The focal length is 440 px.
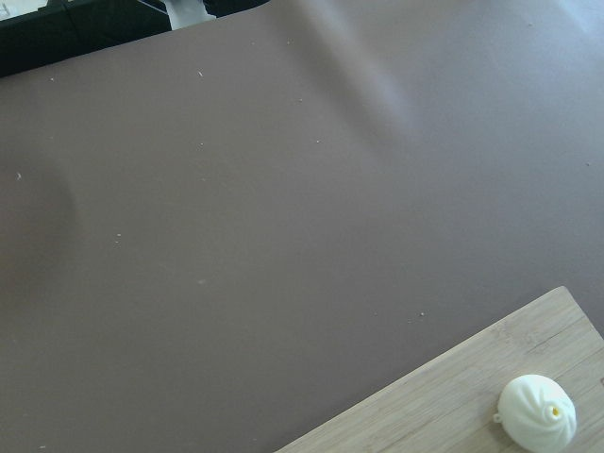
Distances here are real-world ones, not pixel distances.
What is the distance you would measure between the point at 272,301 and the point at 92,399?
0.170 meters

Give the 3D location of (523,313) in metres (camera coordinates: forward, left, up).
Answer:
(0.412, -0.207, -0.080)

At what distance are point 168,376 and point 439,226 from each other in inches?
11.74

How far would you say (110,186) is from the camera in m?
0.441

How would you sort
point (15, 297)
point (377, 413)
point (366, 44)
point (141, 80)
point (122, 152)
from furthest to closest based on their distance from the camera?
point (366, 44) → point (141, 80) → point (122, 152) → point (15, 297) → point (377, 413)

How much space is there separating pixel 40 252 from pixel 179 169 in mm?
152

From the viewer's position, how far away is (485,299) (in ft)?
1.406

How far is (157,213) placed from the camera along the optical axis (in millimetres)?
434

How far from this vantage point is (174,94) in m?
0.493

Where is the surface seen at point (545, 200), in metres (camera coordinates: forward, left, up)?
(0.480, -0.266, 0.031)

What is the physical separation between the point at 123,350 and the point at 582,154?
1.755 ft

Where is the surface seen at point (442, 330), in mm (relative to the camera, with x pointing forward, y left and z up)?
(412, -131, -96)

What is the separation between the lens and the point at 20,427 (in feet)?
1.146

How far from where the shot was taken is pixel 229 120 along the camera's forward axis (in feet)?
1.592

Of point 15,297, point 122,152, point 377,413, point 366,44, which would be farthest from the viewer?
point 366,44

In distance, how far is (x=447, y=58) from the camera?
551 millimetres

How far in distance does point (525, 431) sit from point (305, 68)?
1.414ft

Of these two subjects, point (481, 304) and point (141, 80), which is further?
point (141, 80)

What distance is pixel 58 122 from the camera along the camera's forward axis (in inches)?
18.32

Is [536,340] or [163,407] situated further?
[536,340]

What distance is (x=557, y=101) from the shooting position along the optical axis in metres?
0.539

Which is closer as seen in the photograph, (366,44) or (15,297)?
(15,297)

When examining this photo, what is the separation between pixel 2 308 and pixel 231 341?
0.204 m
